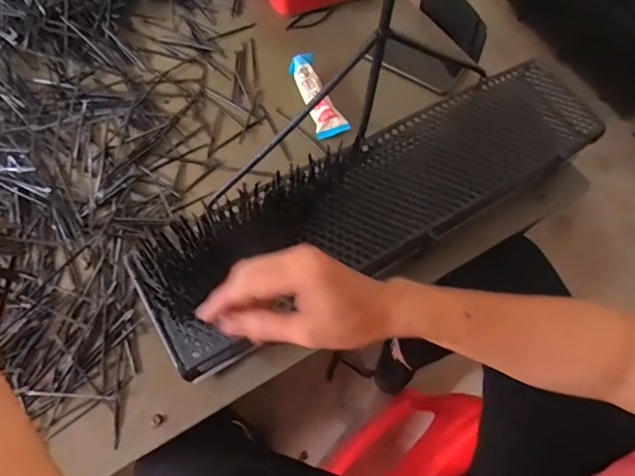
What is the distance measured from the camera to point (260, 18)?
2.452 feet

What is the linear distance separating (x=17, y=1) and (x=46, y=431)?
24.89 inches

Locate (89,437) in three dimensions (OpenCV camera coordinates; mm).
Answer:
(-241, 211, 463)

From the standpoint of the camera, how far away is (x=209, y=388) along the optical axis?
1.637ft

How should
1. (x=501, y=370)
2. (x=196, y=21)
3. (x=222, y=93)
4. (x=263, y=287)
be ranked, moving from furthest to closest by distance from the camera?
(x=196, y=21), (x=222, y=93), (x=501, y=370), (x=263, y=287)

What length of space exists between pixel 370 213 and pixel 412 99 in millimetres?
306

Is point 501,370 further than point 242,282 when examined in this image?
Yes

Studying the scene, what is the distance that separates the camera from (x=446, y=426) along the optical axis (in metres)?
0.625

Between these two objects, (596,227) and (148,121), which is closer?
(148,121)

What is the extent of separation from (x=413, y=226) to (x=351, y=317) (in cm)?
22.4

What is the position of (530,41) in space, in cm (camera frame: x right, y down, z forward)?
(82.4, -75.9, 169.7)

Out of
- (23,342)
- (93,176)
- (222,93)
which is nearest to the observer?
(23,342)

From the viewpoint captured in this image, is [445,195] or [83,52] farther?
[83,52]

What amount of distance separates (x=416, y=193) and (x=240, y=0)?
512mm

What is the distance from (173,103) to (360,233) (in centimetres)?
35.7

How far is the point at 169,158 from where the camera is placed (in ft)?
1.974

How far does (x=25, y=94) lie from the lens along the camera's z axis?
647 millimetres

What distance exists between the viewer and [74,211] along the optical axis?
1.827 ft

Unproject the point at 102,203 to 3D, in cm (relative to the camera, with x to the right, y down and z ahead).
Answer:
(-28.0, -4.5, 56.9)

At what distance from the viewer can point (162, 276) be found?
435 mm

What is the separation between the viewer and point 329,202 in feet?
1.663

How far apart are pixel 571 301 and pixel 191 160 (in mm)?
480

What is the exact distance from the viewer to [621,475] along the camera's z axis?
1.016 ft
